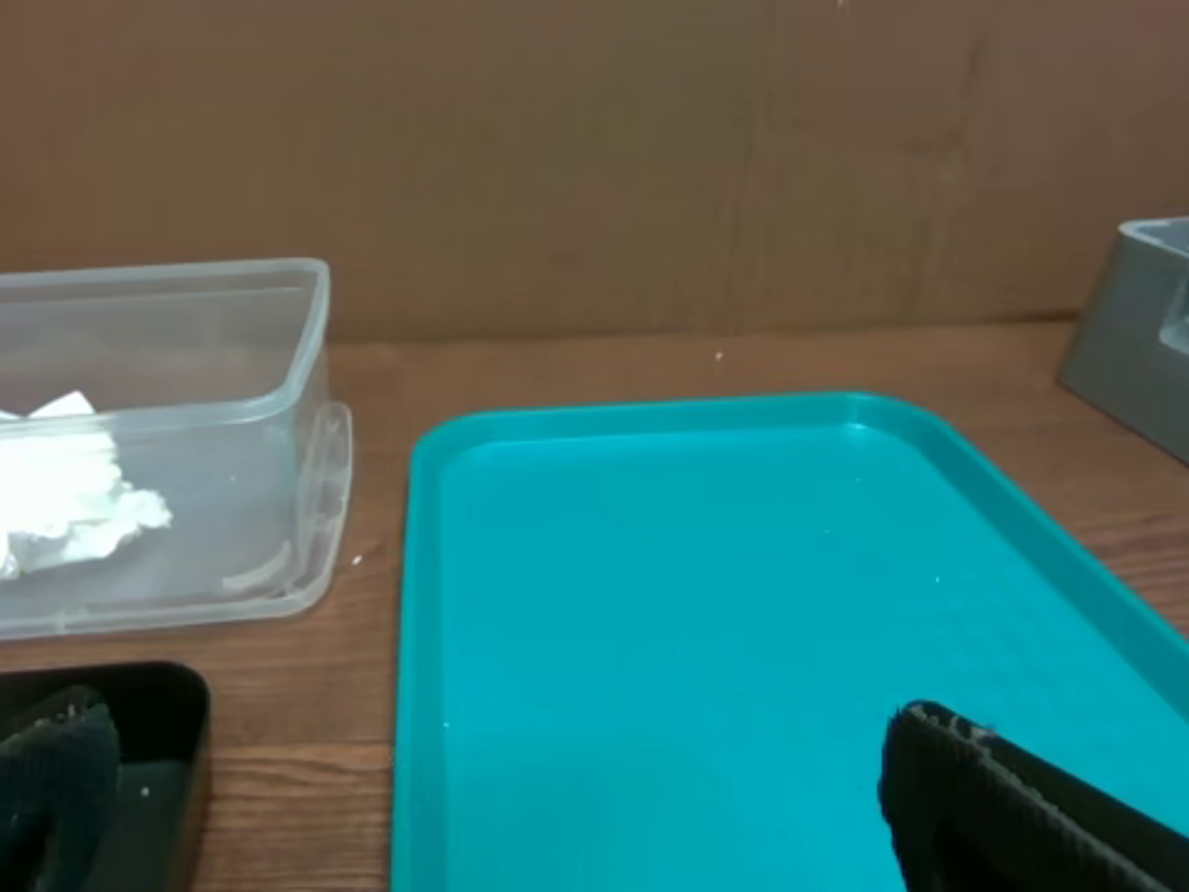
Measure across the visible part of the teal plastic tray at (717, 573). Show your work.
Actual span ≈ 30.3 cm
Edges: (402, 642), (1185, 642)
Span in pixels = 1185 − 402 = 783 px
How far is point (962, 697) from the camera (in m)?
0.304
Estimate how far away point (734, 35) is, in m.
0.510
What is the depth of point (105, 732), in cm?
9.4
